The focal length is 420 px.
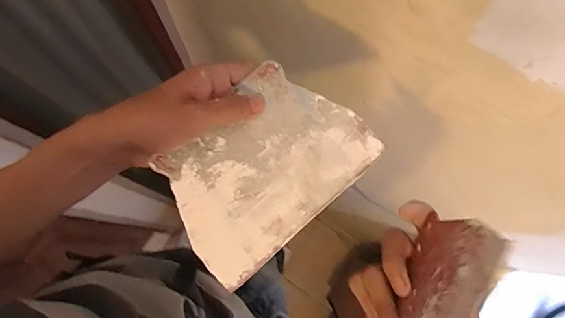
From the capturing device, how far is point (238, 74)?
0.36 metres

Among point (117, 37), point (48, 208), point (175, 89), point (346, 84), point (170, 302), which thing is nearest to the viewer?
point (175, 89)

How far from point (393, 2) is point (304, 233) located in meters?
1.98

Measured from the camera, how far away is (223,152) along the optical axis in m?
0.35

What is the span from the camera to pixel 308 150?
0.35 meters

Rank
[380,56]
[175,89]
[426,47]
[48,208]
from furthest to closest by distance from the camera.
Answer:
[380,56], [426,47], [48,208], [175,89]

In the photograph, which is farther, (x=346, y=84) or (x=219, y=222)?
(x=346, y=84)

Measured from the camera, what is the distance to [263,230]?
1.098ft

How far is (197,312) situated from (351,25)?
41.0cm

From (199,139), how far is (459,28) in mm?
295

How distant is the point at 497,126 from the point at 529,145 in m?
0.05

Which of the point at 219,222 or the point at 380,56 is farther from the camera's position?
the point at 380,56

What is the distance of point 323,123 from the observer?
35.9cm

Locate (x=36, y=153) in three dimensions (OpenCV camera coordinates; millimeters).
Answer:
(-205, -5, 349)

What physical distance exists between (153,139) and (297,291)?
217.6 cm

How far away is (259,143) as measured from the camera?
1.160 ft

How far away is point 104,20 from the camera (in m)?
0.86

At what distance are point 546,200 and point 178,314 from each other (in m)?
0.56

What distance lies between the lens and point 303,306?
7.615ft

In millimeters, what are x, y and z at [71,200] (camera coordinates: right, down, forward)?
(-190, 37, 377)

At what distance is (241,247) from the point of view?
13.03 inches

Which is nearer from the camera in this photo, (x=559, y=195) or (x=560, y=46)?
(x=560, y=46)

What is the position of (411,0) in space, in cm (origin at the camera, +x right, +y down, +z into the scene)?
(13.8, -16.9, 44.8)
